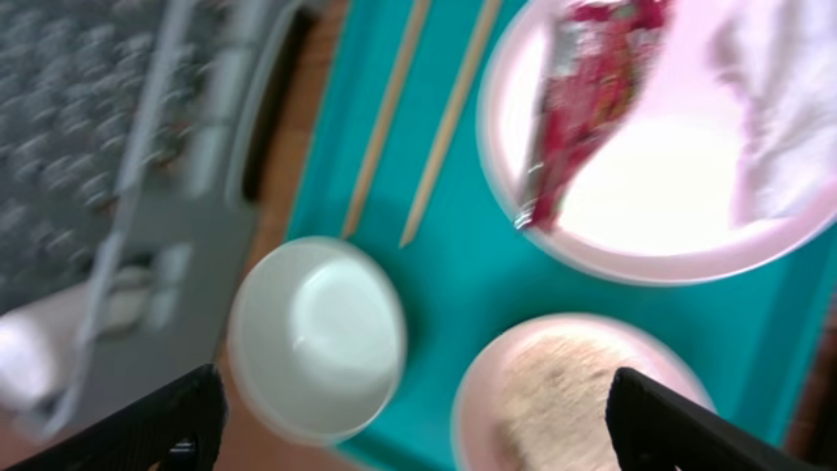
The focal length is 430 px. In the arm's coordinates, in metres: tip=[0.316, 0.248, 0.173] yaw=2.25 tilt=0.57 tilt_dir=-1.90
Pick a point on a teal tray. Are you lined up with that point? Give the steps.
Teal tray: pixel (478, 281)
Where the gripper would land: (508, 302)
Gap right in the image ≈ -0.019 m
Gap up in the image ≈ 0.013 m
Image right, in the arm's axes = (cos(yaw), sin(yaw)) = (cos(2.25), sin(2.25)) = (-0.628, 0.778)
Image up, in the arm's axes = (-sin(yaw), cos(yaw)) = (-0.778, -0.628)
Move = gap right * image right + gap up * image up = -0.019 * (-0.628, 0.778) + 0.013 * (-0.778, -0.628) = (0.002, -0.023) m
Target = tip + move = (0.316, 0.248) + (0.002, -0.023) = (0.318, 0.225) m
Distance to move = sqrt(0.002^2 + (-0.023)^2) = 0.023 m
Lined up (within 0.02 m)? 0.023 >= 0.02, so no
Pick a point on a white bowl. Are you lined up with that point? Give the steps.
White bowl: pixel (318, 334)
Where the gripper would land: (508, 302)
Gap right in the image ≈ -0.133 m
Gap up in the image ≈ -0.028 m
Image right, in the arm's axes = (cos(yaw), sin(yaw)) = (cos(2.25), sin(2.25)) = (-0.628, 0.778)
Image up, in the arm's axes = (-sin(yaw), cos(yaw)) = (-0.778, -0.628)
Move = gap right * image right + gap up * image up = -0.133 * (-0.628, 0.778) + (-0.028) * (-0.778, -0.628) = (0.105, -0.086) m
Target = tip + move = (0.316, 0.248) + (0.105, -0.086) = (0.421, 0.162) m
Distance to move = sqrt(0.105^2 + (-0.086)^2) = 0.136 m
Lined up (within 0.02 m)? 0.136 >= 0.02, so no
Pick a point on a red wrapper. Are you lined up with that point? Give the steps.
Red wrapper: pixel (606, 38)
Where the gripper would land: (508, 302)
Gap right in the image ≈ 0.056 m
Gap up in the image ≈ 0.149 m
Image right, in the arm's axes = (cos(yaw), sin(yaw)) = (cos(2.25), sin(2.25)) = (-0.628, 0.778)
Image up, in the arm's axes = (-sin(yaw), cos(yaw)) = (-0.778, -0.628)
Move = gap right * image right + gap up * image up = 0.056 * (-0.628, 0.778) + 0.149 * (-0.778, -0.628) = (-0.151, -0.050) m
Target = tip + move = (0.316, 0.248) + (-0.151, -0.050) = (0.165, 0.198) m
Distance to move = sqrt((-0.151)^2 + (-0.050)^2) = 0.159 m
Lined up (within 0.02 m)? 0.159 >= 0.02, so no
